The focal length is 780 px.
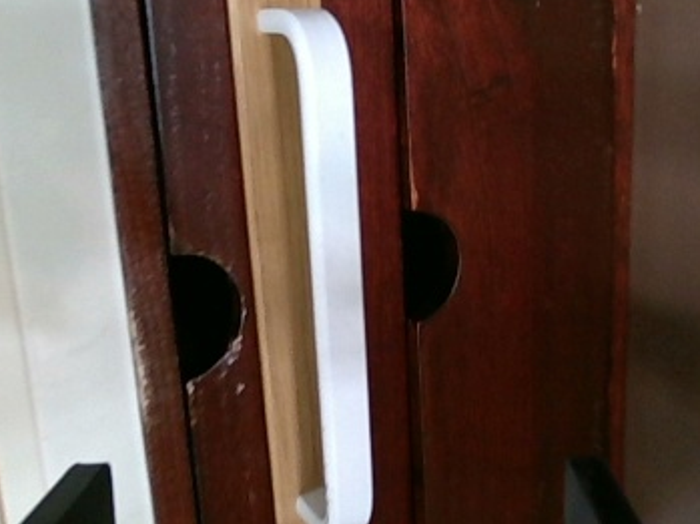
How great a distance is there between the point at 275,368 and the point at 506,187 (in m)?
0.106

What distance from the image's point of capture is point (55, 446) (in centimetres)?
23.4

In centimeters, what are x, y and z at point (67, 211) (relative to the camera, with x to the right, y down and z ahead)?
(-7.8, -1.4, 21.8)

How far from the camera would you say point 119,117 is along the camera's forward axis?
0.216 metres

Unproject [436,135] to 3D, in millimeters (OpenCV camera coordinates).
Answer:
(30, -44, 266)

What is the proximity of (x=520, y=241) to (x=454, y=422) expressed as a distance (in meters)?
0.074

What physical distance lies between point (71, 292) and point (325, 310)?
7.2 centimetres

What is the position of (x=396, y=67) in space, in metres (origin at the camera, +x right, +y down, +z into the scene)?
(0.015, -0.064, 0.253)

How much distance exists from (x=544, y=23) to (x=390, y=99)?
7.0 cm

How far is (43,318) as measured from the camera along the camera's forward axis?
0.731ft

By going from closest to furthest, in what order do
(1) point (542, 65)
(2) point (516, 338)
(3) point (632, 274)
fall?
(1) point (542, 65), (2) point (516, 338), (3) point (632, 274)

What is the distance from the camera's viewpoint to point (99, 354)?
0.233 meters

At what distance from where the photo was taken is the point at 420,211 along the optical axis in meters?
0.271

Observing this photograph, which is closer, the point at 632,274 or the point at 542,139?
the point at 542,139

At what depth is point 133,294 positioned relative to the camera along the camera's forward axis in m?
0.232

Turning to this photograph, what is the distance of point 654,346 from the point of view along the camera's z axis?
1.076 ft

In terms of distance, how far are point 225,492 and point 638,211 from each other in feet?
0.641

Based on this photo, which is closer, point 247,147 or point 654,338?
point 247,147

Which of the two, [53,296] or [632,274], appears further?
[632,274]

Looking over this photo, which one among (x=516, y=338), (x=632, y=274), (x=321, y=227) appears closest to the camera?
(x=321, y=227)

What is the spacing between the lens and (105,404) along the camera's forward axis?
238 mm

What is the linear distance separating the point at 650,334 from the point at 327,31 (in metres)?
0.203

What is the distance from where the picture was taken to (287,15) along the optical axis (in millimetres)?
210
